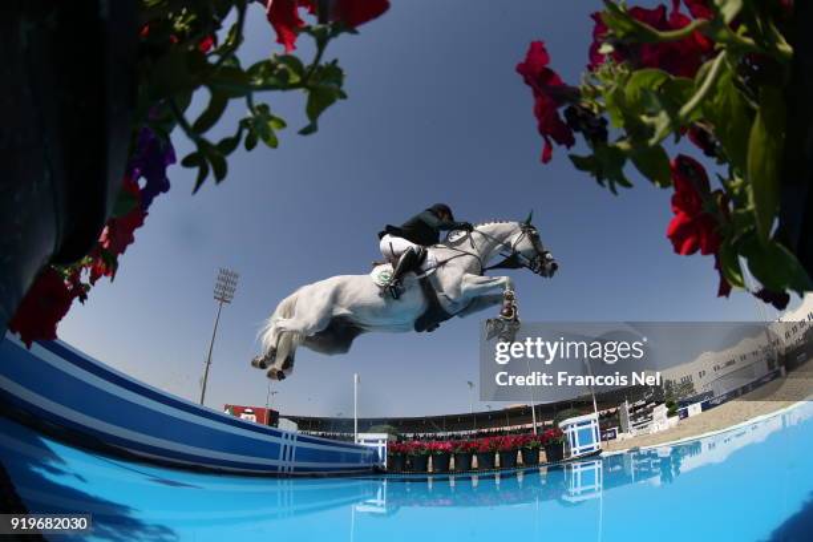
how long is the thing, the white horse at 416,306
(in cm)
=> 270.1cm
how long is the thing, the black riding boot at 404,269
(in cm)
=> 46.0cm
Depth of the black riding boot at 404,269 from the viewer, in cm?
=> 405.8cm
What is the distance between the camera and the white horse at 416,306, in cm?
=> 405.5cm
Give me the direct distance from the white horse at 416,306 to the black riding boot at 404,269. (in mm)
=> 327mm
